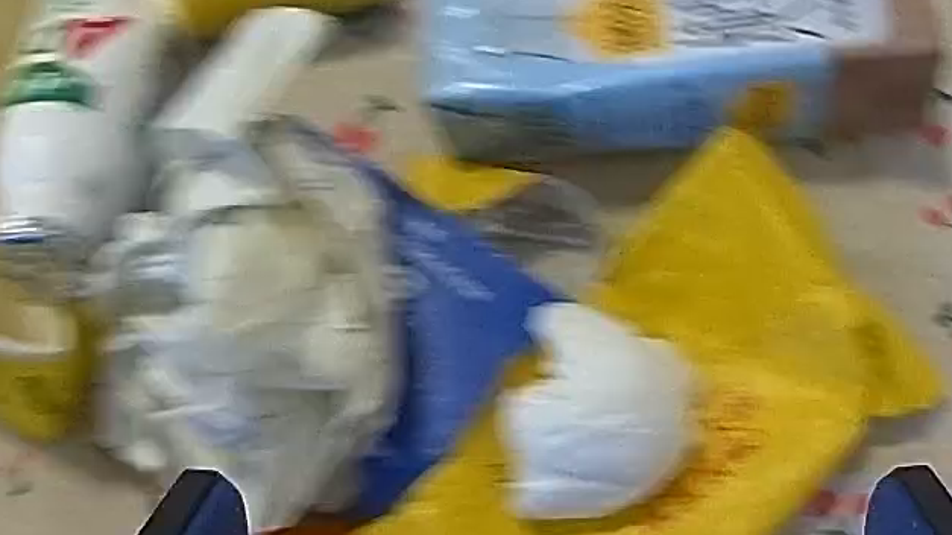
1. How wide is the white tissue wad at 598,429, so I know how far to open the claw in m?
Roughly 0.037 metres.
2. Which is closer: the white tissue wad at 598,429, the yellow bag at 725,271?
That would be the white tissue wad.
